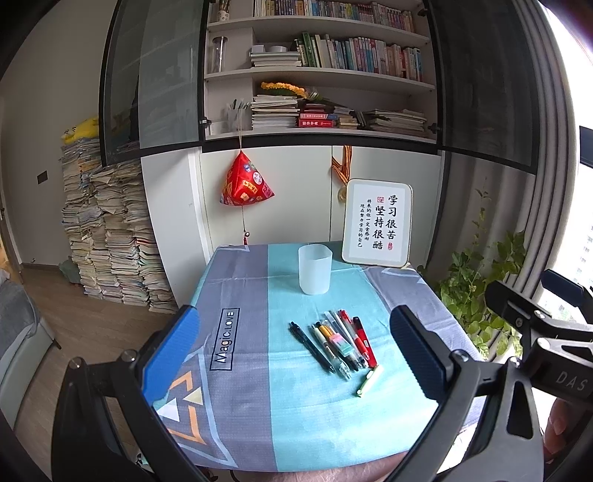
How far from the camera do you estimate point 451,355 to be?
6.3 centimetres

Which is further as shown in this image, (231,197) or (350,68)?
(350,68)

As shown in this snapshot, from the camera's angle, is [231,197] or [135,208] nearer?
[231,197]

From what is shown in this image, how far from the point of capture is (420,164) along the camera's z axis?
855 mm

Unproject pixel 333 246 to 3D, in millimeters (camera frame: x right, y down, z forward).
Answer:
(114, 12, 732)

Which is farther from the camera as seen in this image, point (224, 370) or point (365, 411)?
point (224, 370)

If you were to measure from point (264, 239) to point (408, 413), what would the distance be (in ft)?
2.742

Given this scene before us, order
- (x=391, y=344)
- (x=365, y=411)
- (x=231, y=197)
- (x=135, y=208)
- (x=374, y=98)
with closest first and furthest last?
(x=365, y=411)
(x=391, y=344)
(x=231, y=197)
(x=135, y=208)
(x=374, y=98)

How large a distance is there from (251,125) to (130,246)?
0.884 meters

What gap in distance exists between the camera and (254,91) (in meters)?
0.830

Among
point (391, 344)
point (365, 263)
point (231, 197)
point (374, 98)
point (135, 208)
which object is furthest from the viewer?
point (374, 98)

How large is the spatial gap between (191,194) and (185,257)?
29.3cm

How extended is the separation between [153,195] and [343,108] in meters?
0.928

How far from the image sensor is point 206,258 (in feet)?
3.089

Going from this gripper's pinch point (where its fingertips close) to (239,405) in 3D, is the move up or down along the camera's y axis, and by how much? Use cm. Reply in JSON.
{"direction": "down", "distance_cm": 20.6}

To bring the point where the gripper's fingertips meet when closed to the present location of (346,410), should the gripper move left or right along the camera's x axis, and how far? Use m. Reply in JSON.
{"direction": "right", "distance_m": 0.070}

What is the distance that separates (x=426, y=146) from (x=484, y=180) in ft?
1.016

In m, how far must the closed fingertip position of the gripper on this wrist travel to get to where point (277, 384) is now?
0.257

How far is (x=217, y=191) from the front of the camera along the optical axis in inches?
34.07

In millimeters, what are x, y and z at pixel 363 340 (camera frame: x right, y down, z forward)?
(119, 179, 376)

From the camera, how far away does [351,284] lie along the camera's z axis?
21.45 inches

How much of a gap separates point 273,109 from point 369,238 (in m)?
0.627

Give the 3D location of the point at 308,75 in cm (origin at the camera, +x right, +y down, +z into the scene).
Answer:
(4.5, -69.8, 76.5)

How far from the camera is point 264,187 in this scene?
814 mm

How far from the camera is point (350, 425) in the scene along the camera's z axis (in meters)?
0.234

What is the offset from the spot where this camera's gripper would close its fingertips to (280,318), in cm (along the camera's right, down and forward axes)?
(-3.7, 12.0, 31.4)

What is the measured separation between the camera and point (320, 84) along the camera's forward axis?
2.985 feet
